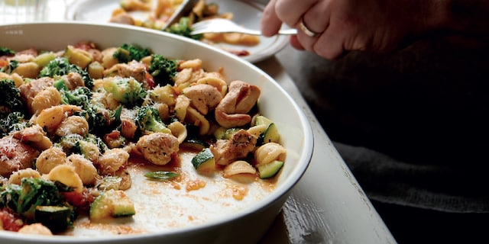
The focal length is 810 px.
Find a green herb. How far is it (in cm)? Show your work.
Position in the image: (161, 174)
Endpoints: (144, 175), (179, 174)
Apparent size = √((179 − 144)² + (175 − 174)²) = 35 px
True size ≈ 2.7 cm
Distance = focal length × true size / apparent size = 810 × 2.7 / 35 = 62.5 cm
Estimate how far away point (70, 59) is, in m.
0.730
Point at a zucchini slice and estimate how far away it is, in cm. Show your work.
Position in the image: (111, 206)
Endpoints: (90, 210), (131, 202)
Apparent size = √((131 − 90)² + (210 − 202)²) = 42 px
True size ≈ 2.9 cm
Distance = focal length × true size / apparent size = 810 × 2.9 / 42 = 55.9 cm
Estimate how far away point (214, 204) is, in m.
0.597
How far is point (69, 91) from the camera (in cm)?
67.5
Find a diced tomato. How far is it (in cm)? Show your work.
Position in the image: (79, 199)
Endpoints: (62, 193), (92, 202)
Apparent size = √((92 − 62)² + (202 − 193)²) = 31 px
True size ≈ 2.2 cm
Distance = focal length × true size / apparent size = 810 × 2.2 / 31 = 57.5 cm
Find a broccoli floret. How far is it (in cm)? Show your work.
Position in the image: (65, 69)
Endpoints: (45, 65), (92, 79)
Apparent size = √((92 − 45)² + (79 − 65)²) = 49 px
True size ≈ 4.3 cm
Distance = focal length × true size / apparent size = 810 × 4.3 / 49 = 71.1 cm
